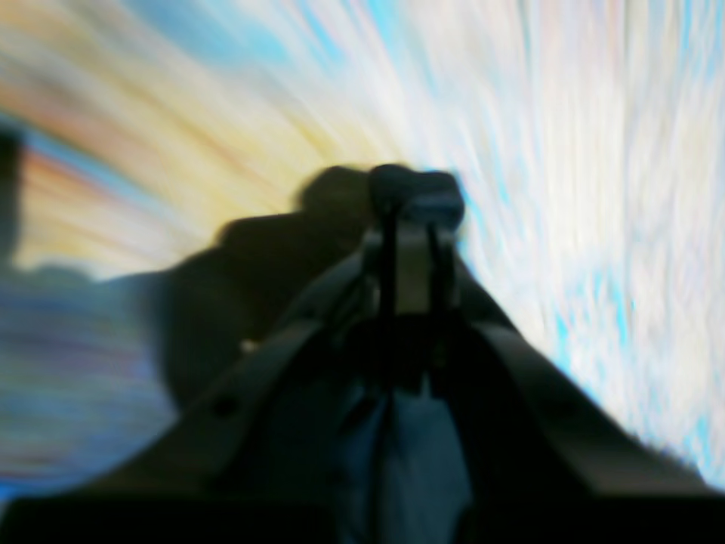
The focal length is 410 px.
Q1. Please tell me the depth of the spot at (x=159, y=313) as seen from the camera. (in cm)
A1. Around 12.8 centimetres.

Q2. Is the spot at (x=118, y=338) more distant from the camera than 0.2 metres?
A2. No

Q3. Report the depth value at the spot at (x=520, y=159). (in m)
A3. I'd say 0.209 metres.

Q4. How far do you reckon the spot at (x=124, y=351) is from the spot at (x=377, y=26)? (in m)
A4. It's about 0.141 metres.

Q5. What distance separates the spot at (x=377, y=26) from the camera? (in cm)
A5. About 15.7 centimetres from the camera.

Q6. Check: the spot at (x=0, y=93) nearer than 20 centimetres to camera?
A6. Yes

